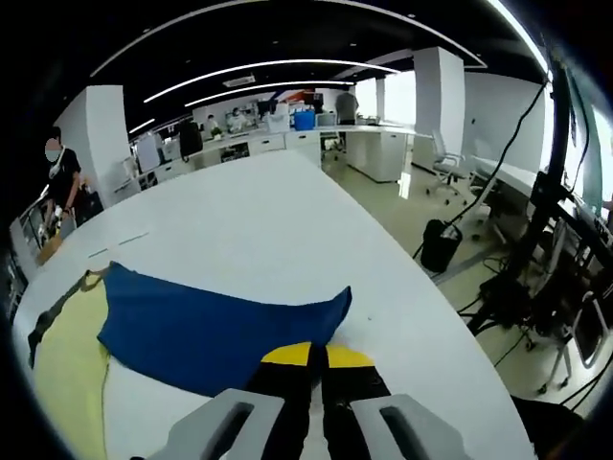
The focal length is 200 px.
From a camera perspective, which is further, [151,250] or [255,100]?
[255,100]

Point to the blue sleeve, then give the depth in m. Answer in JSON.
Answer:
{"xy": [221, 326], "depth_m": 0.169}

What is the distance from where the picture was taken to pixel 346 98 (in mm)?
3090

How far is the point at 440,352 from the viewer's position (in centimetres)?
13.7

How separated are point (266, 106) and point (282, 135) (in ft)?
12.028

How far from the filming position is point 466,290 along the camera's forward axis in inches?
41.23

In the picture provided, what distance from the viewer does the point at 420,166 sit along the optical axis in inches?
125.99

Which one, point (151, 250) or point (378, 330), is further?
point (151, 250)

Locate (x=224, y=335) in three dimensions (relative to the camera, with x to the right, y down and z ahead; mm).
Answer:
(-82, 81, 161)

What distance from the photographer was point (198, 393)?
0.379 ft

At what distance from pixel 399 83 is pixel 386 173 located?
123.50 inches

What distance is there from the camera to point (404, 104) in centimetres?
344.8

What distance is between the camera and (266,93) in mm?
4363

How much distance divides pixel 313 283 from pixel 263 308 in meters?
0.059

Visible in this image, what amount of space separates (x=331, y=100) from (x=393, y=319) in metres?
5.956

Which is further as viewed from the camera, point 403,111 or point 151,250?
point 403,111

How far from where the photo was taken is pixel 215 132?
4.177 m

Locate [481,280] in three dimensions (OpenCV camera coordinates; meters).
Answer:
(1.209, 0.237, 1.090)
